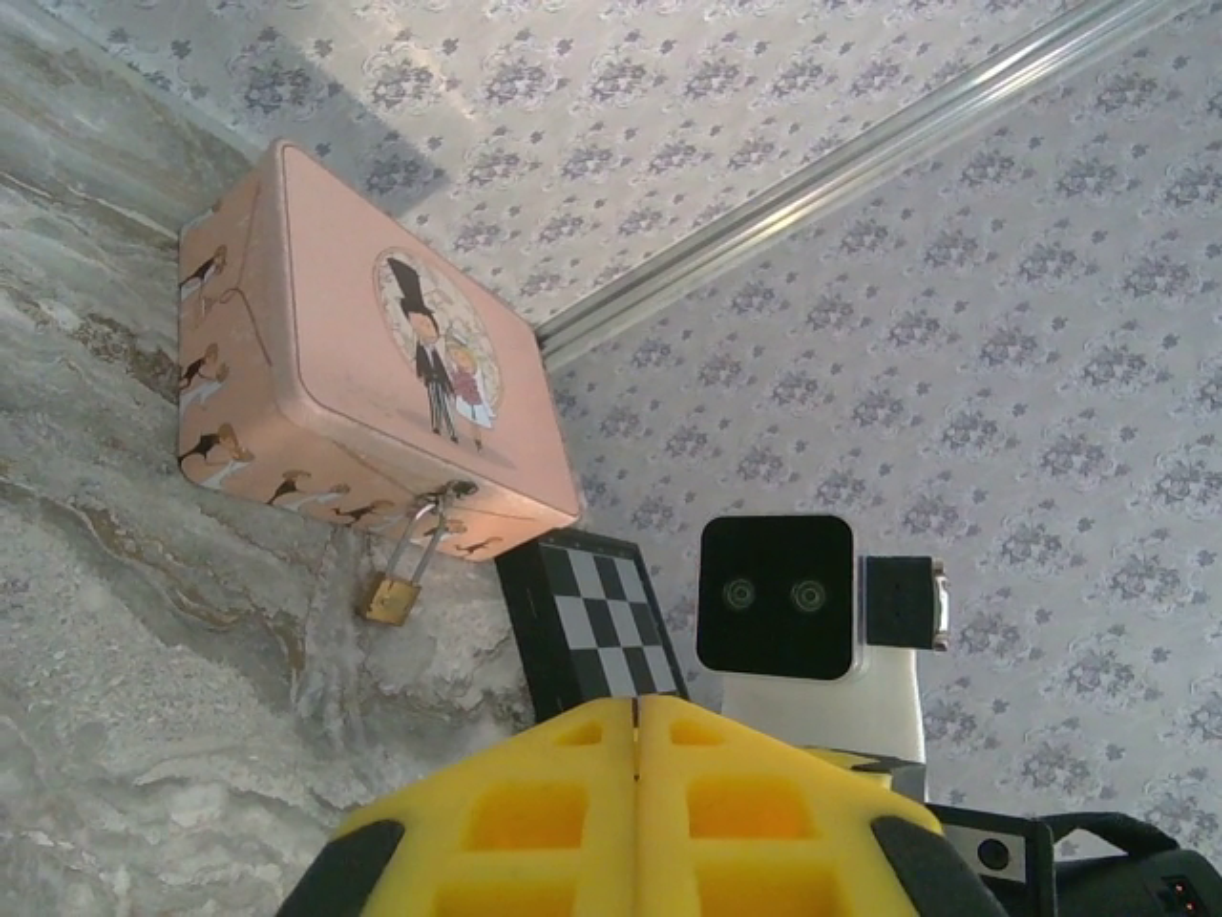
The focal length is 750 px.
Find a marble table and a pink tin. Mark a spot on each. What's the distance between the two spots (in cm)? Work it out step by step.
Marble table: pixel (134, 633), depth ≈ 30.5 cm
Pink tin: pixel (365, 365), depth ≈ 38.0 cm
Offset in the image plane ≈ 13.8 cm
Depth offset = 38.0 − 30.5 = 7.5 cm
Straight-line distance = √(offset in the image plane² + depth offset²) = √(13.8² + 7.5²) = 15.7 cm
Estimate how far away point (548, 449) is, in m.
0.528
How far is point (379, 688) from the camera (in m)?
0.408
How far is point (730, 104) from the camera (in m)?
0.675
